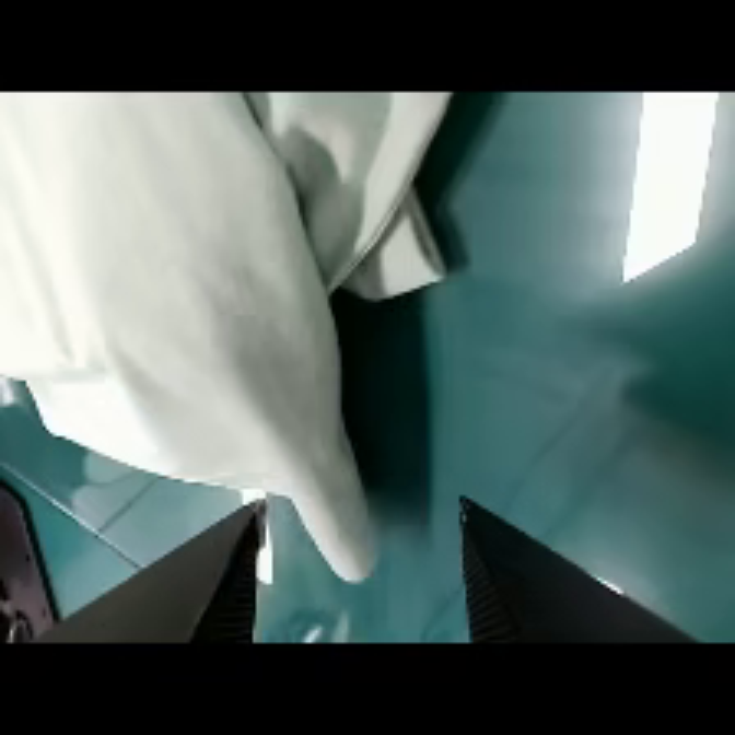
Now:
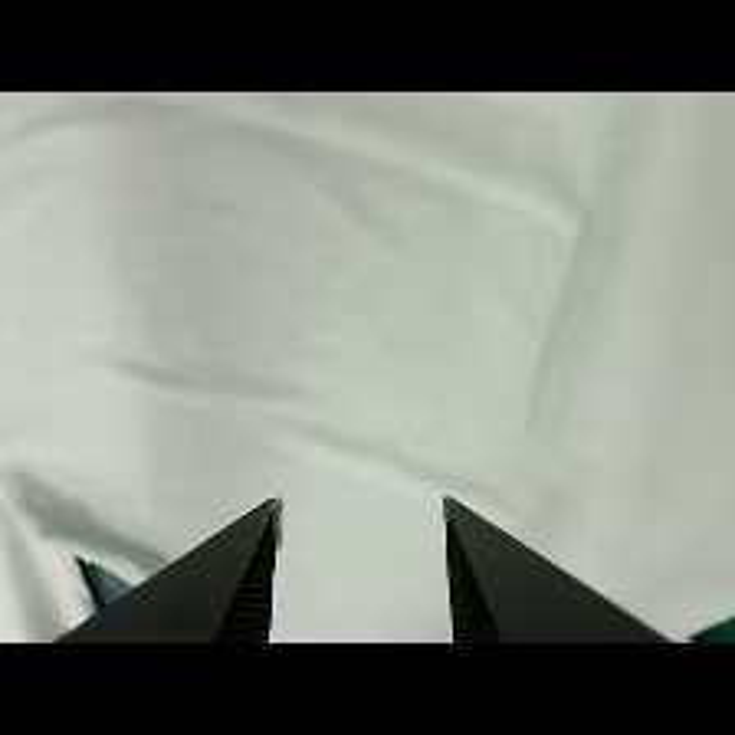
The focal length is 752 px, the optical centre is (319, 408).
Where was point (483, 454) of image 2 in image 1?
out of view
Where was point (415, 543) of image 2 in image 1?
out of view
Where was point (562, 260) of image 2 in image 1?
out of view
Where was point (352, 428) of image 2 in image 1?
out of view
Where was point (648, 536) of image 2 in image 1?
out of view
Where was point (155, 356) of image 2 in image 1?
out of view
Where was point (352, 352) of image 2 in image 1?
out of view
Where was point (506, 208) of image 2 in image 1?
out of view
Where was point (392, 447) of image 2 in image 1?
out of view
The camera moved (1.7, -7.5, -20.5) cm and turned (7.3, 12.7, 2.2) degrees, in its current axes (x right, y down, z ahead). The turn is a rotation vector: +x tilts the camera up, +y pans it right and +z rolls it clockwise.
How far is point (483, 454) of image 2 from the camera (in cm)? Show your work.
Same point in image 1: out of view, so can't triangulate
Depth ≈ 31.2 cm
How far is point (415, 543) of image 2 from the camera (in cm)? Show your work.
Same point in image 1: out of view, so can't triangulate
Depth ≈ 34.4 cm
